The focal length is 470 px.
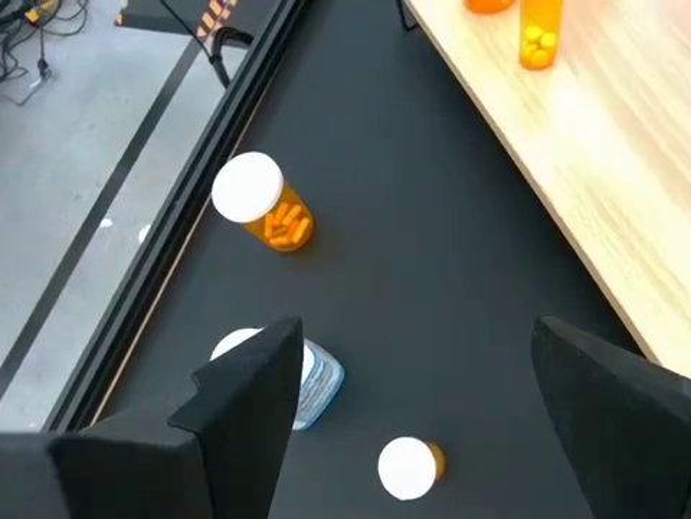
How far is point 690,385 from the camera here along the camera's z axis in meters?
0.07

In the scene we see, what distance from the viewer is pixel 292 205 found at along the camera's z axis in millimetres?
318

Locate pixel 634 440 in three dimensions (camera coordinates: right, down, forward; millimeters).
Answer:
(44, 27, 67)

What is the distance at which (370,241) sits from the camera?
0.33 meters

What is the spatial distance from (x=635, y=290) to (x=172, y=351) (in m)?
0.30

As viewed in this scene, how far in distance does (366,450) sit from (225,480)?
22.8 centimetres

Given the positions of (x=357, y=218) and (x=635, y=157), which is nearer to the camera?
(x=635, y=157)

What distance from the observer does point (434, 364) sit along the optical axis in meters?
0.28

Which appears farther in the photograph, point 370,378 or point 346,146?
point 346,146

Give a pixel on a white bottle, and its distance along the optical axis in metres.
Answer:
(320,384), 0.266 metres

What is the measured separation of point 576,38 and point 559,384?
10.59 inches

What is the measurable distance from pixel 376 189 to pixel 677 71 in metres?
0.20

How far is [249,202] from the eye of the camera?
0.939 feet

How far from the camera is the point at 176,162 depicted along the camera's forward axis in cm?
158.9

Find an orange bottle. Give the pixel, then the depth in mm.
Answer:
[265, 205], 283 mm

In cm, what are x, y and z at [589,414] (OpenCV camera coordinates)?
(4.3, 2.7, 7.9)

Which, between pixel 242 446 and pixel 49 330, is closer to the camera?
pixel 242 446

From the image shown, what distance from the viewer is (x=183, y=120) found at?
1.65 m

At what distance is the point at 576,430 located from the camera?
0.08 metres
